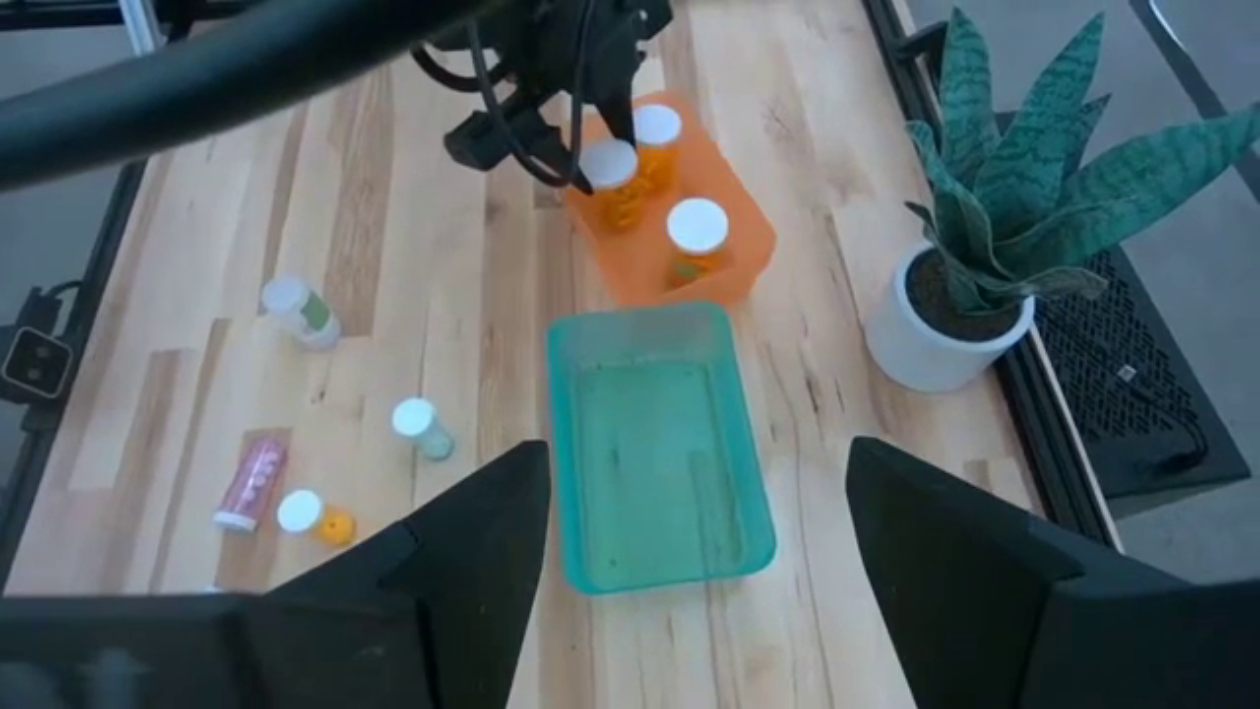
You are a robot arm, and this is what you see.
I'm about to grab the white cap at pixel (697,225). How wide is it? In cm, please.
4.4 centimetres.
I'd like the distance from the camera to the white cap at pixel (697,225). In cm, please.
47.4 centimetres.
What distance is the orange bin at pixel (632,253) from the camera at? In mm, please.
543 millimetres.
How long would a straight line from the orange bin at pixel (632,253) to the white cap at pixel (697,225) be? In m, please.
0.085 metres.
